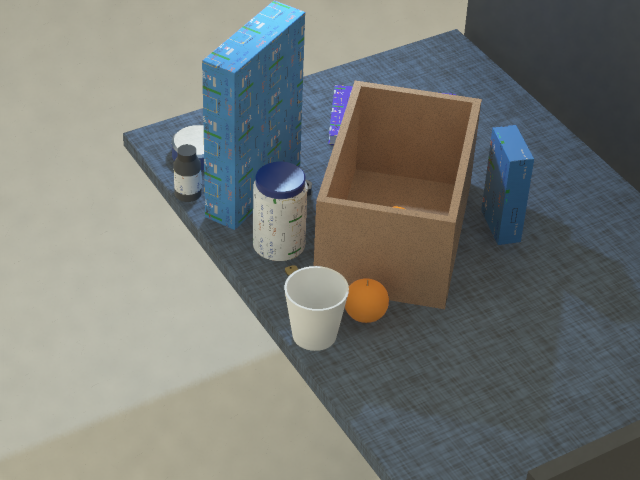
deeper of the cup at (315, 305) and pixel (338, 88) - pixel (338, 88)
Distance (the cup at (315, 305), pixel (506, 237)) - 0.3 metres
shallower of pixel (525, 111) and the jar at (279, 211) - the jar at (279, 211)
the box at (507, 184) to the bottle at (187, 174) dist - 0.5 metres
the box at (507, 184) distance from lens - 2.3 metres
